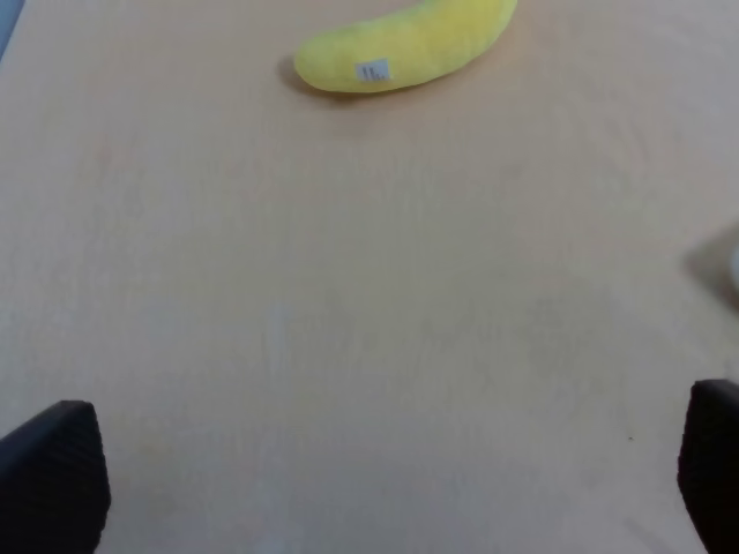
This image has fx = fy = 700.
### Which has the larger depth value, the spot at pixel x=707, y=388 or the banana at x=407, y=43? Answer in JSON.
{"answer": "banana at x=407, y=43"}

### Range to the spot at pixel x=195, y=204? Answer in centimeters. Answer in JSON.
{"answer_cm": 43.2}

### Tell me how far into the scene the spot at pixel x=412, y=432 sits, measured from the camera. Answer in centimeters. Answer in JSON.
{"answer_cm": 35.9}

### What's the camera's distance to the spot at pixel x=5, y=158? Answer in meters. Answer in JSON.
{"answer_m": 0.451}

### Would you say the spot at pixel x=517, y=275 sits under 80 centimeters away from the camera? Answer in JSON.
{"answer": true}

